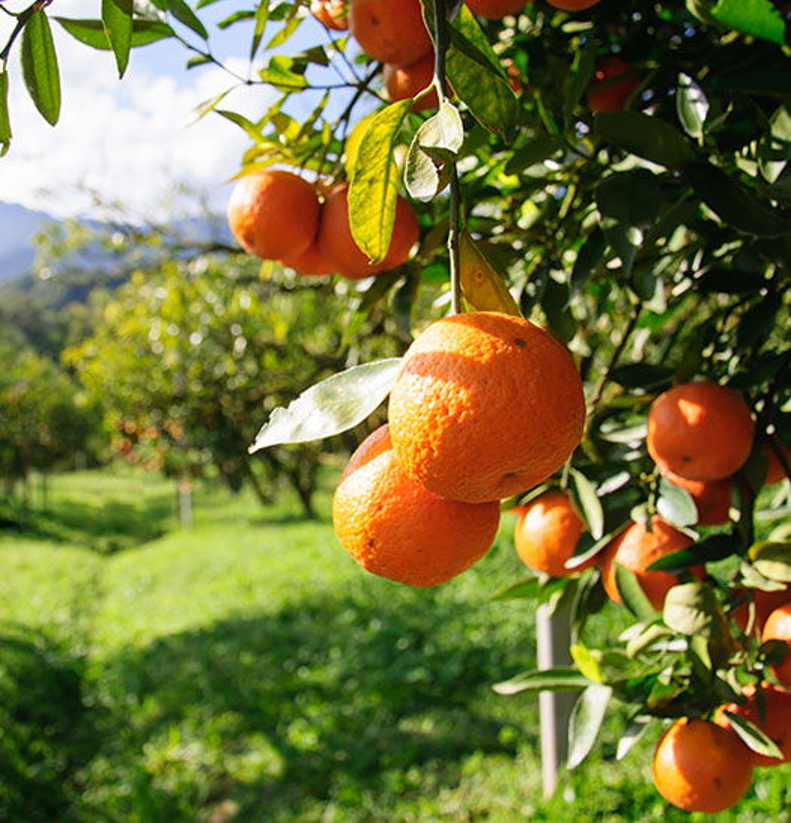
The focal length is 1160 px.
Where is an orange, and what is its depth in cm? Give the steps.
Pixel: (484, 406)
Endpoints: (396, 452), (573, 363)
Span in the image = √((573 − 396)² + (452 − 363)²) = 198 px
True span ≈ 7.8 cm
Depth = focal length × true span ÷ span in the image = 1160 × 7.8 ÷ 198 = 45.7 cm
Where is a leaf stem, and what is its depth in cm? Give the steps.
Pixel: (614, 358)
Endpoints: (588, 416), (639, 303)
Span in the image = √((639 − 588)² + (416 − 303)²) = 124 px
True span ≈ 7.7 cm
Depth = focal length × true span ÷ span in the image = 1160 × 7.7 ÷ 124 = 72.0 cm
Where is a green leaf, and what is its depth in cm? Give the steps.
Pixel: (376, 182)
Endpoints: (372, 262), (388, 106)
Span in the image = √((388 − 372)² + (262 − 106)²) = 157 px
True span ≈ 6.5 cm
Depth = focal length × true span ÷ span in the image = 1160 × 6.5 ÷ 157 = 48.0 cm
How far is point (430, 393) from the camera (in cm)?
46.0
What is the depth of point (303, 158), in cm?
66.5
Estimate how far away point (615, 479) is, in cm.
69.9
